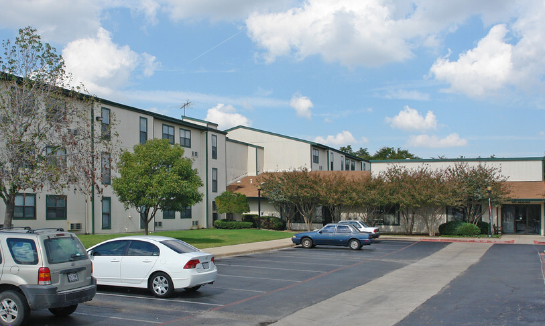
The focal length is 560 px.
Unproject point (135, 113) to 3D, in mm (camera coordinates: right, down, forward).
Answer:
(-9819, -3571, 39034)

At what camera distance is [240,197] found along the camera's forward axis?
48.5 m

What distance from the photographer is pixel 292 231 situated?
4812 cm

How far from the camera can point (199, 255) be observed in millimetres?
14110

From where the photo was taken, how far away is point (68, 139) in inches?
927

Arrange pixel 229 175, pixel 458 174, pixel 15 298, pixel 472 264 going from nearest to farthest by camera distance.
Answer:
pixel 15 298, pixel 472 264, pixel 458 174, pixel 229 175

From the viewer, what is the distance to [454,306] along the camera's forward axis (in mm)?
13569

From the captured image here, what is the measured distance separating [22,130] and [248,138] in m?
41.4

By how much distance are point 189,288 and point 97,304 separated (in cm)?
267

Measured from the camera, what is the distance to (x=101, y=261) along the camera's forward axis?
14.1 m

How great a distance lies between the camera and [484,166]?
1843 inches

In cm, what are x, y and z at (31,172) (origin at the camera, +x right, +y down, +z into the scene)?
(-1020, 39, 2272)

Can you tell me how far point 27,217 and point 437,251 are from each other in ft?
75.0

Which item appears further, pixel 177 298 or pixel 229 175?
pixel 229 175

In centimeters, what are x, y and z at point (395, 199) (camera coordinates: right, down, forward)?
(948, 283, 4410)

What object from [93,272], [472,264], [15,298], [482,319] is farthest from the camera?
[472,264]

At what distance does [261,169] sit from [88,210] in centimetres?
2927

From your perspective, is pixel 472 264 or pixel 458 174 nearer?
pixel 472 264

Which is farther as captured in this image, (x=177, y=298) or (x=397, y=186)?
(x=397, y=186)

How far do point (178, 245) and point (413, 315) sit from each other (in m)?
5.90

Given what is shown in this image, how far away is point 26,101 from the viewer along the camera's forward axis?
2281 cm

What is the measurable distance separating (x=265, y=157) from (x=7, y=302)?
5321 centimetres

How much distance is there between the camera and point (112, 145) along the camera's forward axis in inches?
1168
